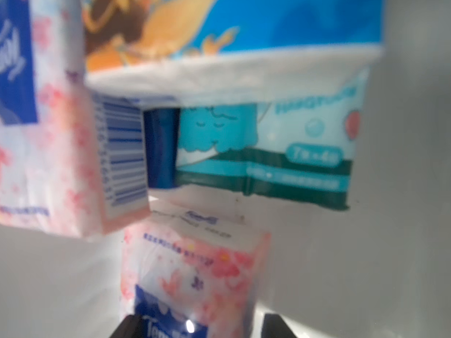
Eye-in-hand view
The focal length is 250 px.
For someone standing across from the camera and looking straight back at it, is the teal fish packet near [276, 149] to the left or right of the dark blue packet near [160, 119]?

left

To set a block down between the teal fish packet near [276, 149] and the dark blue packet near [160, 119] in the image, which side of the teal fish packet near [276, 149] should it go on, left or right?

left

